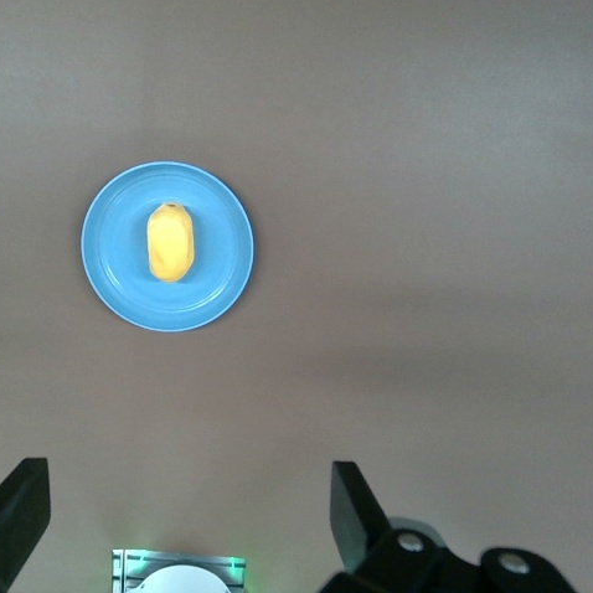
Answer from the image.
**Could the robot's hand more easily wrap fully around the plate at (106, 276) than around the potato?
Options: no | yes**
no

**Which of the plate at (106, 276) or the potato would be the wrong answer to 'which is smaller in real life?'
Options: the plate | the potato**
the plate

**To protect a centred gripper from the potato, on which side should a bumper pad go, left or right?
Options: left | right**
left

**In normalised coordinates running from -1 at the right edge to +1 at the left edge, is the potato's horizontal coordinate positive or negative?
Options: positive | negative**
positive

